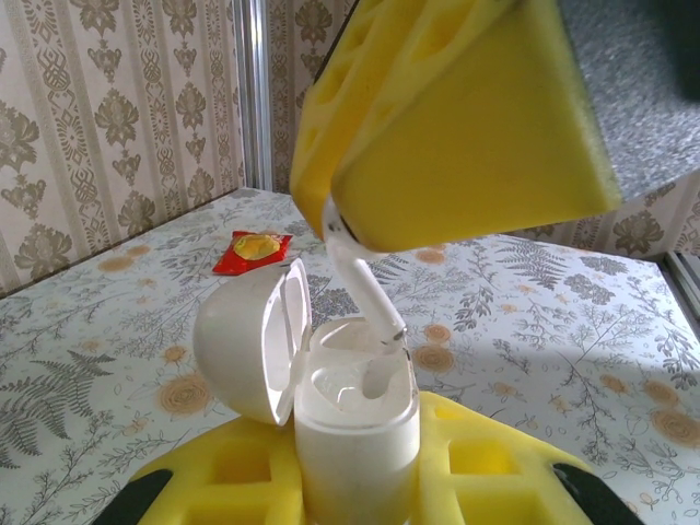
[request] Compare the depth of the surface at (x=111, y=49) and the surface at (x=401, y=348); which is closer to the camera? Reply in plain English.
[reply] Checking the surface at (x=111, y=49) against the surface at (x=401, y=348), the one with less depth is the surface at (x=401, y=348).
[request] Is the surface at (x=168, y=112) more in the foreground than the surface at (x=467, y=368)?
[reply] no
[request] Answer this for the image: the surface at (x=205, y=53) closer to the camera than the surface at (x=247, y=155)?
[reply] yes
